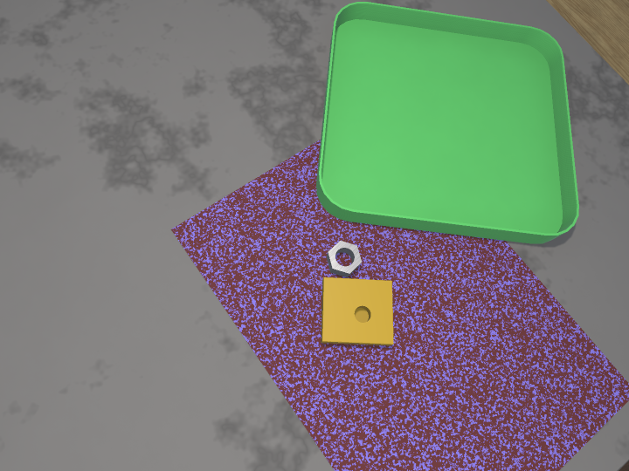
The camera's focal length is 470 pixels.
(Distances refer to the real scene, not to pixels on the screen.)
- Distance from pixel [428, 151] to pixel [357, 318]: 8.7 inches
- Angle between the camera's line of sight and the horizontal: 70 degrees
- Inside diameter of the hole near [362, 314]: 0.7 inches
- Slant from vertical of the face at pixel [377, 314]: 90 degrees
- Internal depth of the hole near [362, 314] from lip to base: 0.5 inches
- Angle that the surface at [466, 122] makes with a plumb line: 90 degrees
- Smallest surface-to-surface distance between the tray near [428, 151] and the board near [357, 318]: 2.6 inches
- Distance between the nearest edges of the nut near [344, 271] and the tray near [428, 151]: 1.2 inches
